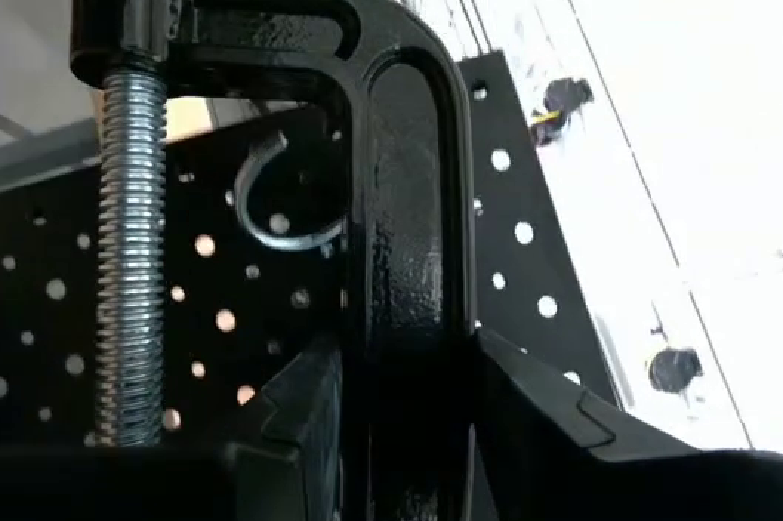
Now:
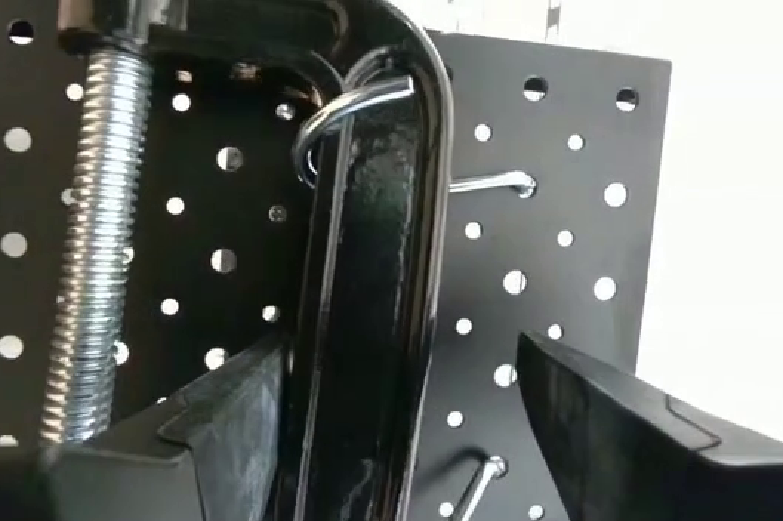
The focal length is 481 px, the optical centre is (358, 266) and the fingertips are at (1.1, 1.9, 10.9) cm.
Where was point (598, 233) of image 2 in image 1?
[523, 270]
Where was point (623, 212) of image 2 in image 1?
[536, 248]
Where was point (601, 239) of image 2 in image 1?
[528, 274]
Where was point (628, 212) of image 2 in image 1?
[540, 247]
